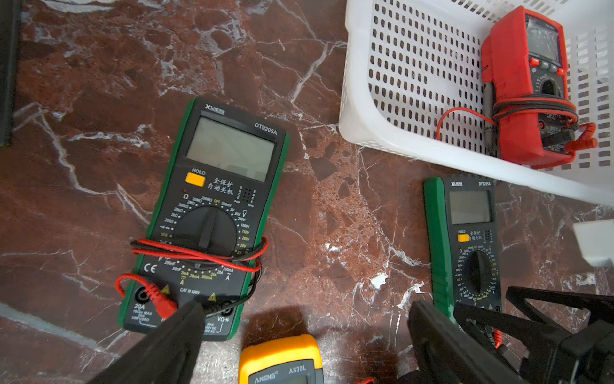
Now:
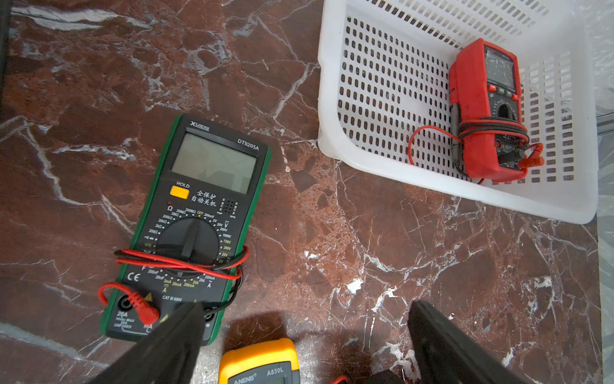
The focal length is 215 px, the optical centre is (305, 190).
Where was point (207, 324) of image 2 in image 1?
[226, 319]
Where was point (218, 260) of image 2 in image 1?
[236, 251]
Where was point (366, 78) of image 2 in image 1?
[390, 56]
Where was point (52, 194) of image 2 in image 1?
[68, 183]
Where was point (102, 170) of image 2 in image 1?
[116, 158]
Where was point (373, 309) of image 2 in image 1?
[399, 305]
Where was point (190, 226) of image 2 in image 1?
[207, 215]
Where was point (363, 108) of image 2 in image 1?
[386, 90]
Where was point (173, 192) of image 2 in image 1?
[188, 179]
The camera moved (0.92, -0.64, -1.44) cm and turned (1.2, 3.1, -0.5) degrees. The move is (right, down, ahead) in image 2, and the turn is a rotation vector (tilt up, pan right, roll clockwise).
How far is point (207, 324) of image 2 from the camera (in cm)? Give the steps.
Match in image 1: (226, 319)
Lens distortion: small, but non-square pixels can throw off triangulation
Estimated depth ≈ 16.8 cm
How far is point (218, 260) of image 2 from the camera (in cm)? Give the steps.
Match in image 1: (236, 251)
Lens distortion: small
With the camera's turn undone = (236, 251) rotated by (-1.2, -3.1, 0.5) degrees = (222, 256)
Shift in x = 222 - 218 = 4 px, too small to triangulate
Estimated depth ≈ 17.7 cm
